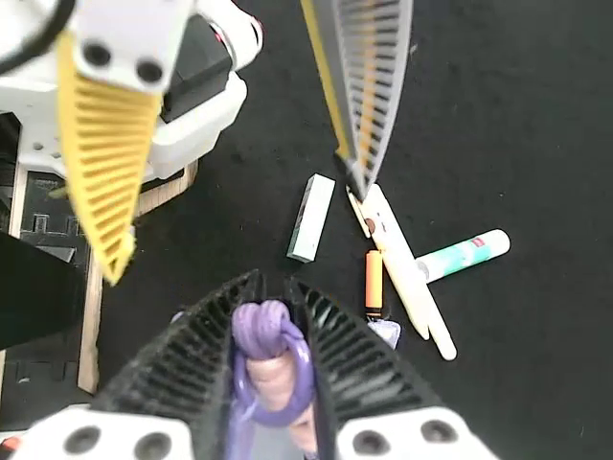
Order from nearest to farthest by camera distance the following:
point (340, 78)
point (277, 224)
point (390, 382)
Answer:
point (390, 382)
point (340, 78)
point (277, 224)

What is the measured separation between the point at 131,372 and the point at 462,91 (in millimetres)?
373

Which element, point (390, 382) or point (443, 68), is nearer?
point (390, 382)

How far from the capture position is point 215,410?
0.083 metres

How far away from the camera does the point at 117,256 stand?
14.1cm

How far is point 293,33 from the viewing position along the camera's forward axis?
0.345 meters

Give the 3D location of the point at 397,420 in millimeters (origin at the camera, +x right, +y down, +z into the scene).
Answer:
(17, 35, 78)

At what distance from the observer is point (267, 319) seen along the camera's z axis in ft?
0.337

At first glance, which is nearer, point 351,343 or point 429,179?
point 351,343

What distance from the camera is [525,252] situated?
0.373m

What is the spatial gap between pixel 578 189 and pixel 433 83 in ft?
0.564

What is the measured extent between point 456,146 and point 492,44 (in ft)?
0.377

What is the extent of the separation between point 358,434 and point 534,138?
0.400 m

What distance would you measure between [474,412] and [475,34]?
32.4 centimetres

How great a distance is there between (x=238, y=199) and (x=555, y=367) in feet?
0.964

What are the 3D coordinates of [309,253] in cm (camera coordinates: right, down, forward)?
(0.7, 2.0, 30.5)

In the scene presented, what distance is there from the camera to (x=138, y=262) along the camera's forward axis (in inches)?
11.09

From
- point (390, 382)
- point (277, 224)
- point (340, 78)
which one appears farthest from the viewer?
point (277, 224)

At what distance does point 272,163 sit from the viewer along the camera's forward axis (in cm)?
31.6

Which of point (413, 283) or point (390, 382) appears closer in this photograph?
point (390, 382)

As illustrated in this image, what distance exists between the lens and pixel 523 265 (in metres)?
0.370

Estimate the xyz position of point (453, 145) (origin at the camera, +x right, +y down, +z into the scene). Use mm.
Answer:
(130, -68, 369)

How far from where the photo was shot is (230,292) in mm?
121
